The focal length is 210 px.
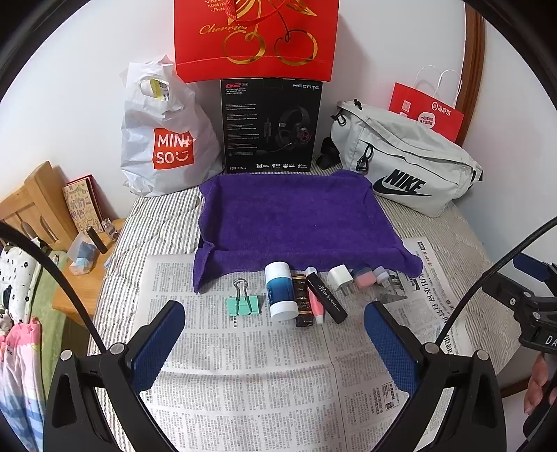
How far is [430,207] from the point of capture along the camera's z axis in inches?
16.37

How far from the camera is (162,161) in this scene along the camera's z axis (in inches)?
14.24

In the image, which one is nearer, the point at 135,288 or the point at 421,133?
the point at 135,288

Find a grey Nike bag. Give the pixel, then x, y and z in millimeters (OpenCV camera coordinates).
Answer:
(404, 156), at (291, -191, 390)

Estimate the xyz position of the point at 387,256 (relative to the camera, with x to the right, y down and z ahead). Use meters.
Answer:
(0.188, 0.025, 0.323)

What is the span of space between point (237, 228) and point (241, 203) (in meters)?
0.068

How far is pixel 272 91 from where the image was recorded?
35.8 centimetres

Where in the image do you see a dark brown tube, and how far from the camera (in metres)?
(302,301), 0.285 metres

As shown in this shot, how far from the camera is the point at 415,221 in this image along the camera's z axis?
425 mm

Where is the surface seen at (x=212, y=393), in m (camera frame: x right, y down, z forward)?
(-0.075, 0.180, 0.198)

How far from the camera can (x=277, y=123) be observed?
0.416m

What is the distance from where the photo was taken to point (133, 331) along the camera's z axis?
0.242 metres

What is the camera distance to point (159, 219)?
0.394 metres

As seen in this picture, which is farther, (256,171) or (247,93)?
(256,171)

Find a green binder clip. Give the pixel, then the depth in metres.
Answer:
[243, 303], 0.274 metres

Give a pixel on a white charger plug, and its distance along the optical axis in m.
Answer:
(339, 276), 0.296 m

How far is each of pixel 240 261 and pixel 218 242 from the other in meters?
0.067

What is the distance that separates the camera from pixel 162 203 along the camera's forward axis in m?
0.426

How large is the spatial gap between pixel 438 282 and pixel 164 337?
426mm

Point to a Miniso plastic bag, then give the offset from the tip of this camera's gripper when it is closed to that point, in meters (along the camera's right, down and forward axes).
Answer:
(164, 139), offset (-0.214, -0.232, 0.208)

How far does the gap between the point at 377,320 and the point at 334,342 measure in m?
0.188

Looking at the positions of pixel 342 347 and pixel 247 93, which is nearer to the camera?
pixel 342 347

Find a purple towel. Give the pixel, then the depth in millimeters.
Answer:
(296, 216), 404 millimeters
